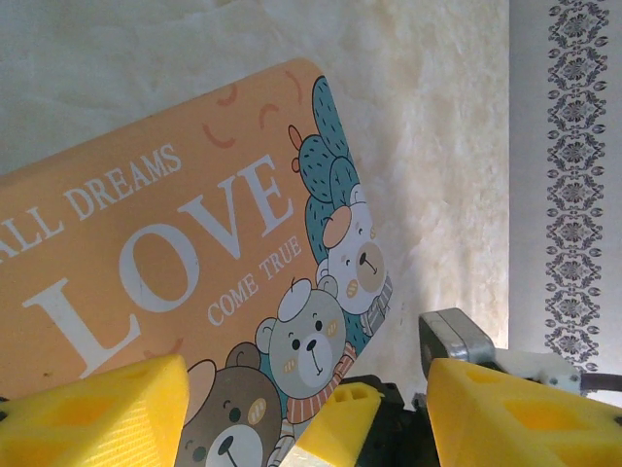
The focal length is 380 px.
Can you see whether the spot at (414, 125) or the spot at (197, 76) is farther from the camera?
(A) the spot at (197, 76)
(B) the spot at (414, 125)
(B) the spot at (414, 125)
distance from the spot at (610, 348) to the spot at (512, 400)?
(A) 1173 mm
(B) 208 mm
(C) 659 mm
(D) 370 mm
(C) 659 mm
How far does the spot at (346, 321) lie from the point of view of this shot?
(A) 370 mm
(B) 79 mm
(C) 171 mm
(C) 171 mm
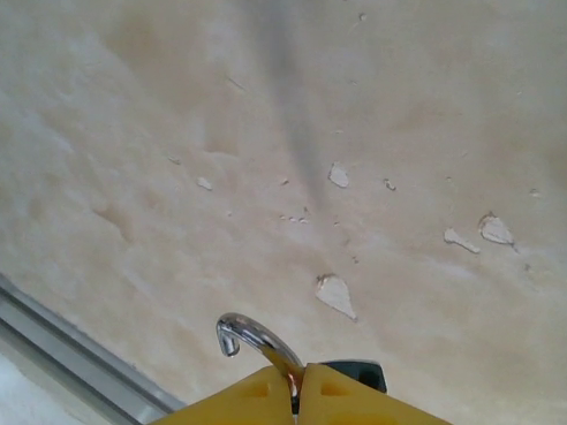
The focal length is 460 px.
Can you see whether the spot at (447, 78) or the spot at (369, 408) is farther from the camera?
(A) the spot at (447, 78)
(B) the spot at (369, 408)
(A) the spot at (447, 78)
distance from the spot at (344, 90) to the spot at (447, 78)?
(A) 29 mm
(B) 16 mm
(A) 29 mm
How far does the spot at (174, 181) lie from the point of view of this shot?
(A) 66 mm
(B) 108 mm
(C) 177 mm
(C) 177 mm
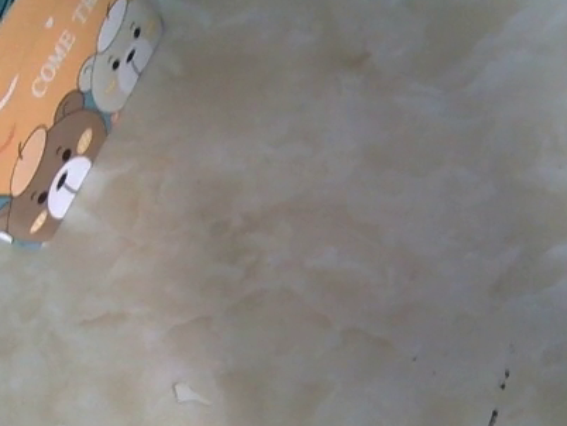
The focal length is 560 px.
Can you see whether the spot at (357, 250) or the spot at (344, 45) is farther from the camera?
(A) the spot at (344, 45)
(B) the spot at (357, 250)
(A) the spot at (344, 45)
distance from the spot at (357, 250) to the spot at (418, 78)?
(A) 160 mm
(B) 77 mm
(B) 77 mm
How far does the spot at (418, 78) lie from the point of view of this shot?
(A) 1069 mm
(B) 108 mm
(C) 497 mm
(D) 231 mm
(D) 231 mm
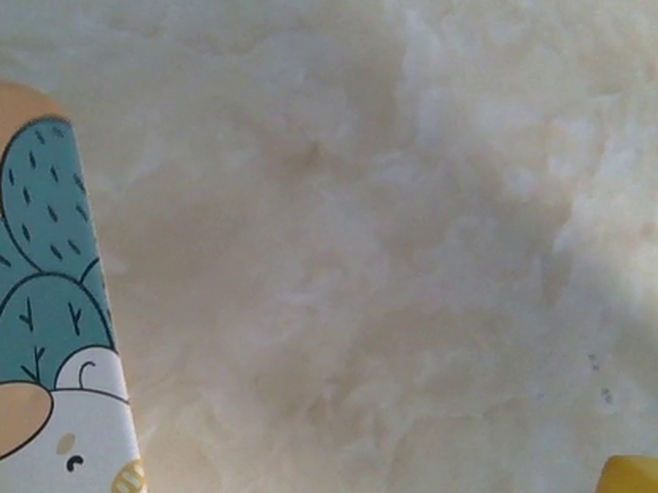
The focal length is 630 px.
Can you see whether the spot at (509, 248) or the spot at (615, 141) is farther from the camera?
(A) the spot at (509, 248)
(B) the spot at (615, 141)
(B) the spot at (615, 141)
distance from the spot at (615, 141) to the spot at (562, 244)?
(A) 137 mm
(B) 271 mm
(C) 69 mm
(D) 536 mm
(C) 69 mm
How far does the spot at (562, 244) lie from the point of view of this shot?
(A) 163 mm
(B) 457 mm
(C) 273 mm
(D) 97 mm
(C) 273 mm
